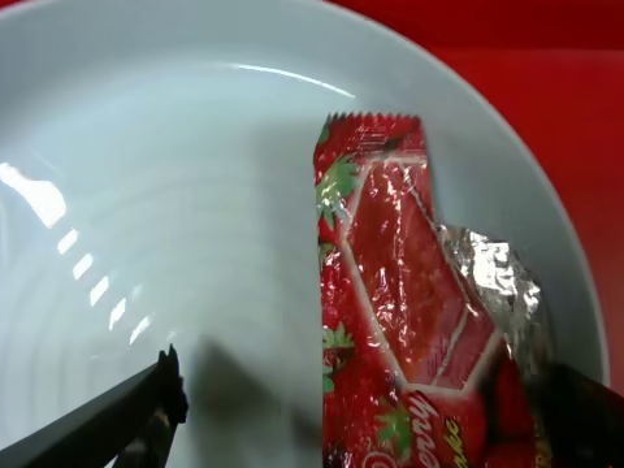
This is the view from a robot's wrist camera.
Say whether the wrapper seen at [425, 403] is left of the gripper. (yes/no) no
